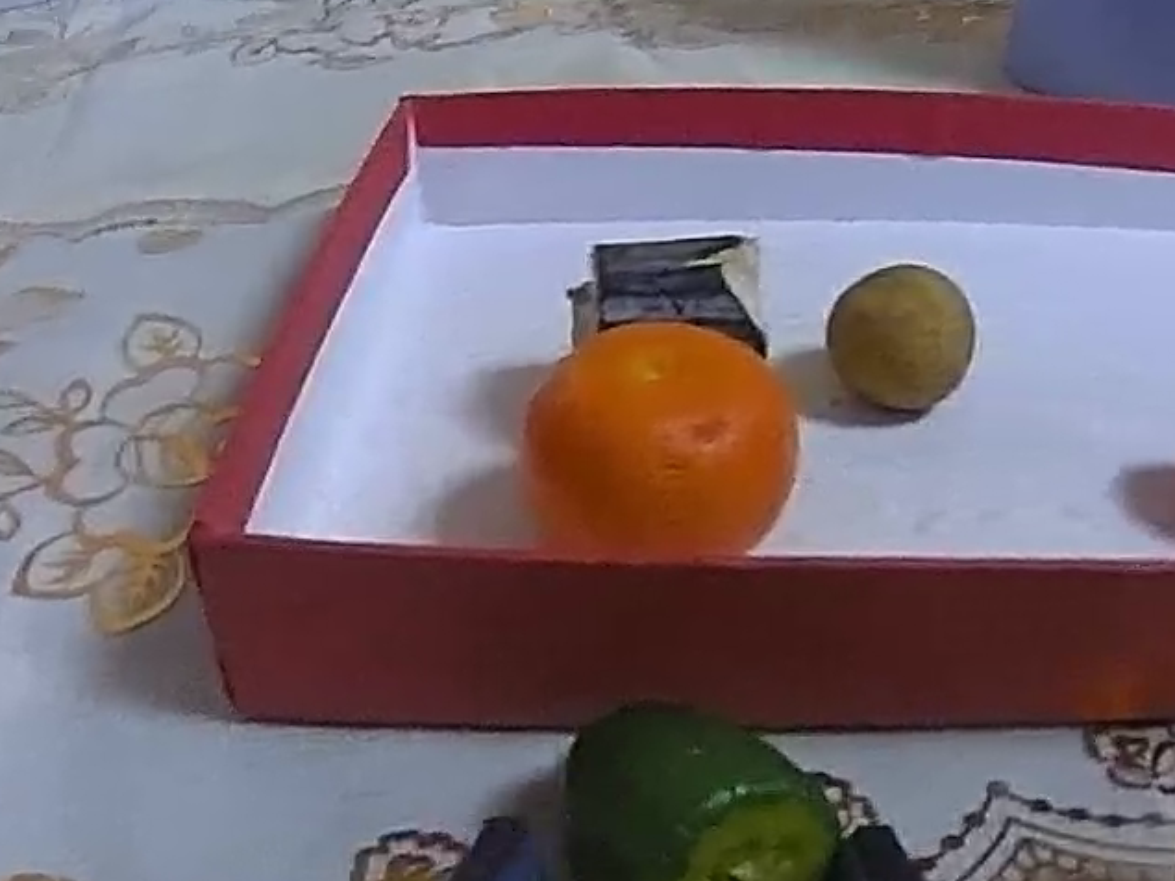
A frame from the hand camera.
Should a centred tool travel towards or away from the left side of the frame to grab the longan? away from
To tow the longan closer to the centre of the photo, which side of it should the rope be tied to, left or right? left
